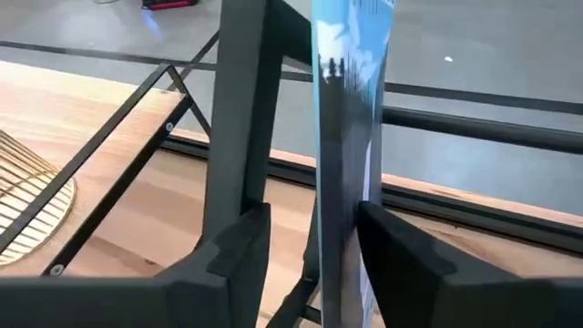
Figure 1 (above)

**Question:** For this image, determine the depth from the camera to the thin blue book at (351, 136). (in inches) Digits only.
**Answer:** 3.5

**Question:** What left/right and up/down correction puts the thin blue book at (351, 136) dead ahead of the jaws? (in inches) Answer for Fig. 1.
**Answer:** right by 0.3 and up by 1.3

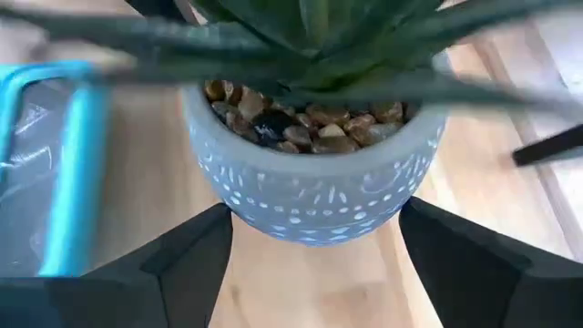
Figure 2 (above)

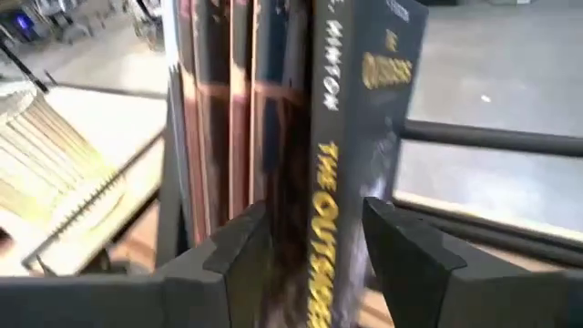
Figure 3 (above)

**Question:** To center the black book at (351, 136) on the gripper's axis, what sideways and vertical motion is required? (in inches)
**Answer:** right by 0.4 and up by 1.2

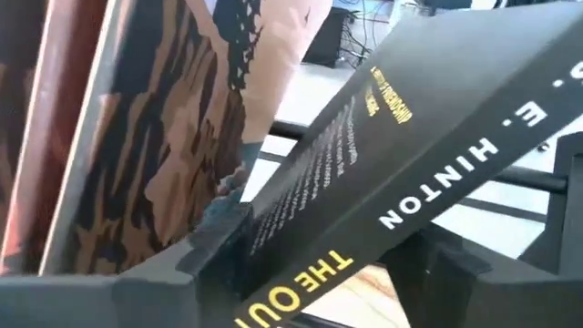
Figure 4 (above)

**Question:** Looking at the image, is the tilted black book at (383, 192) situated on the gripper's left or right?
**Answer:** right

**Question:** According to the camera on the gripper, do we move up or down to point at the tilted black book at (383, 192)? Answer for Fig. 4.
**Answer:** up

